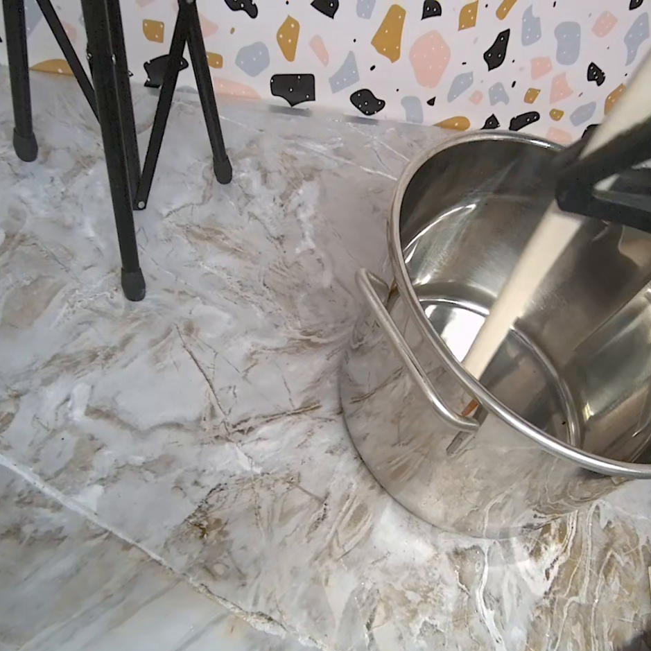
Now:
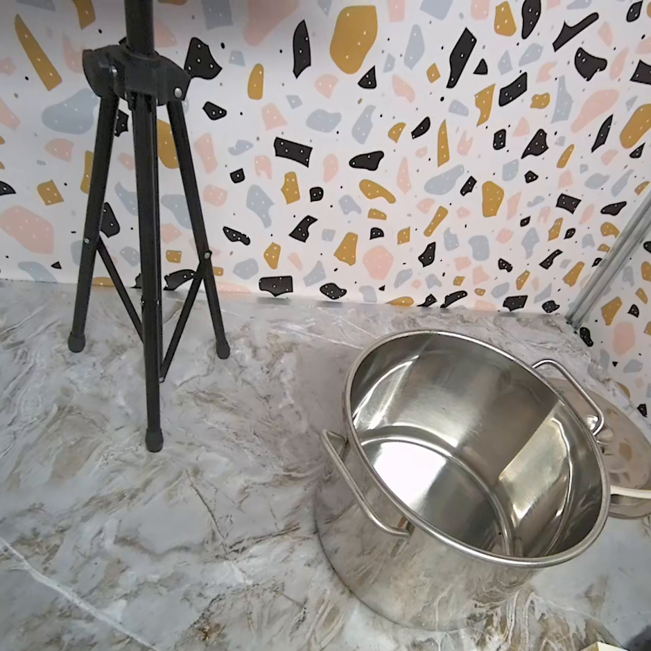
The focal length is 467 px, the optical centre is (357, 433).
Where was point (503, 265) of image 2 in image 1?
[594, 73]
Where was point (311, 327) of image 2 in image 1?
[338, 149]
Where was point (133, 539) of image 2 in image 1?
[110, 411]
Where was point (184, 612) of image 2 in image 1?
[176, 503]
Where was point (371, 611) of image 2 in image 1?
[406, 512]
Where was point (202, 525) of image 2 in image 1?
[198, 398]
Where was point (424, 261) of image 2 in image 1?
[491, 60]
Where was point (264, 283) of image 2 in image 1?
[277, 84]
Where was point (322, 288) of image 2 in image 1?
[353, 96]
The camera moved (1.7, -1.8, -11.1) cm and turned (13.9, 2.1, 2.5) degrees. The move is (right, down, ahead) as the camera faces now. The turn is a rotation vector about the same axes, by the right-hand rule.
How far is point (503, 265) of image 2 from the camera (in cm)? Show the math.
Same point in image 1: (594, 73)
Lens distortion: small, but non-square pixels can throw off triangulation
Depth ≈ 87.9 cm
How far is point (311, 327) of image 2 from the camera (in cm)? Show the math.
Same point in image 1: (338, 149)
Lens distortion: small, but non-square pixels can throw off triangulation
Depth ≈ 72.3 cm
